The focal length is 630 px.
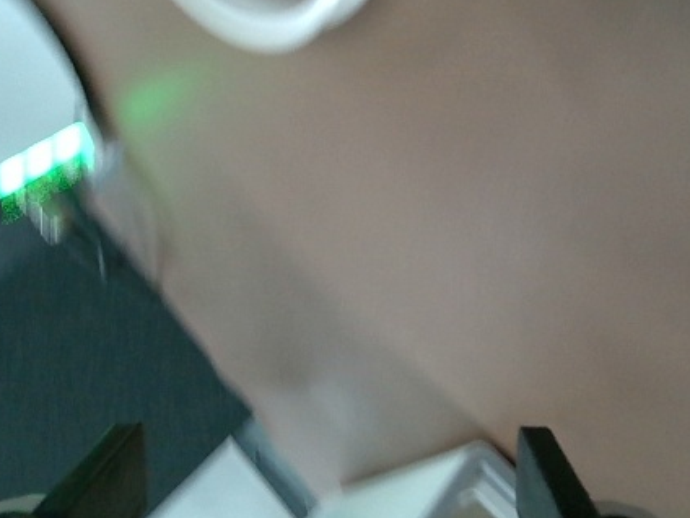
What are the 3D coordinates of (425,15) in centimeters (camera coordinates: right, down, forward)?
(3.0, -9.2, 23.1)

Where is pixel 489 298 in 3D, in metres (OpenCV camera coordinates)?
(0.072, 0.020, 0.315)

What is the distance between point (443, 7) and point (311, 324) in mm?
305

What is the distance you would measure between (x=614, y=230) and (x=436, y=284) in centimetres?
11.8

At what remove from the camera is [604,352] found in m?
0.28

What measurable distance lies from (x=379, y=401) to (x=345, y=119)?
0.26 m

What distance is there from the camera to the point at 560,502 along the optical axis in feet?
0.39

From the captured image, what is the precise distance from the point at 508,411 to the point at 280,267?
187mm

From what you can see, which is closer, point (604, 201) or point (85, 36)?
point (604, 201)

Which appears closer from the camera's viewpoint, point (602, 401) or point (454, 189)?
point (454, 189)

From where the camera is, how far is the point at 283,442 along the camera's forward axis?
75.4cm

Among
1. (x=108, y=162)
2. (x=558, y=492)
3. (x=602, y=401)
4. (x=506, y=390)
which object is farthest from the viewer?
(x=108, y=162)

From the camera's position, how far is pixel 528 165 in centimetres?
24.4

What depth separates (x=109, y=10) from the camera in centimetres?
39.5

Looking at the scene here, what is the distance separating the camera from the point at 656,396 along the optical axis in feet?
0.91

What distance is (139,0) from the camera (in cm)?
36.4

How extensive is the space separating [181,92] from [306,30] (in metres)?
0.17

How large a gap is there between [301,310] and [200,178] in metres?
0.12

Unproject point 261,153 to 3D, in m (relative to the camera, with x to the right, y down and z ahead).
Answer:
(-0.050, -0.063, 0.379)

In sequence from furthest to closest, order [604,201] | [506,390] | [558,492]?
[506,390] → [604,201] → [558,492]

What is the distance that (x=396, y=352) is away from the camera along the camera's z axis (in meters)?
0.42

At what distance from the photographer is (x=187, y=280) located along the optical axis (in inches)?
24.54
